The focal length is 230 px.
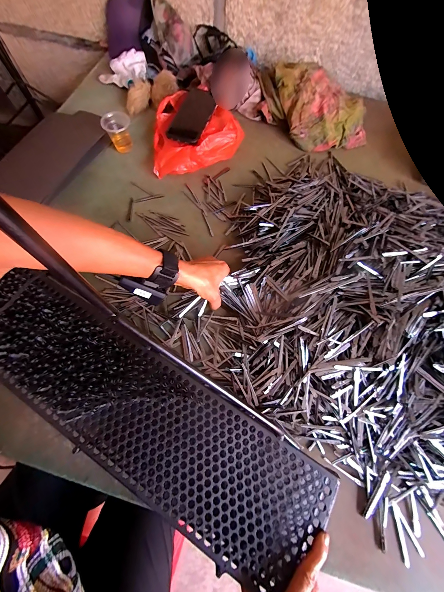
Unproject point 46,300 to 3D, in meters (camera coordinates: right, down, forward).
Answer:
(-0.262, 0.007, 0.349)

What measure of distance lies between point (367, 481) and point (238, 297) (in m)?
0.336

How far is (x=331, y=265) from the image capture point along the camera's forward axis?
392 mm

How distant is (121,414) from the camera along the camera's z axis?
309mm

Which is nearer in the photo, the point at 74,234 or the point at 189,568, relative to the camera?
the point at 74,234

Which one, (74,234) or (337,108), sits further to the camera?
(337,108)

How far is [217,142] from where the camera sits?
536mm

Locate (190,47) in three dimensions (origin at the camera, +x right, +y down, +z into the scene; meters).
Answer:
(-0.094, -0.737, 0.694)

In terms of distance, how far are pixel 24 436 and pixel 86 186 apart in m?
0.500

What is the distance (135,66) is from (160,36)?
0.132 m

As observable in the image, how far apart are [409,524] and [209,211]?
626mm

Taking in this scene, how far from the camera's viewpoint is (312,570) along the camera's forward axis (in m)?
0.245

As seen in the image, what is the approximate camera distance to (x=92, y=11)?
2.392ft

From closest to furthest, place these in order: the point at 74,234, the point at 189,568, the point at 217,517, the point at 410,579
the point at 74,234
the point at 217,517
the point at 410,579
the point at 189,568

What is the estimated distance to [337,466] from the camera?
0.355 metres

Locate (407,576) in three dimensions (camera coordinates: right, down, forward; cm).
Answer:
(24.7, 37.3, 31.2)

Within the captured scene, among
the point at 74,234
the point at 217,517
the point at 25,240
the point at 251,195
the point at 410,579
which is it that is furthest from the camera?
the point at 251,195

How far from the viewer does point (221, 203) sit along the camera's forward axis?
1.759 ft

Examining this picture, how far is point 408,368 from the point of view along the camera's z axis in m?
0.339

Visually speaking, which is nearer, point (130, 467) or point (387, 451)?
point (130, 467)

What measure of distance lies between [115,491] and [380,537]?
0.374 metres

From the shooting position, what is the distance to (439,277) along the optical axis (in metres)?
0.349

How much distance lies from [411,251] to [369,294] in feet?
0.327
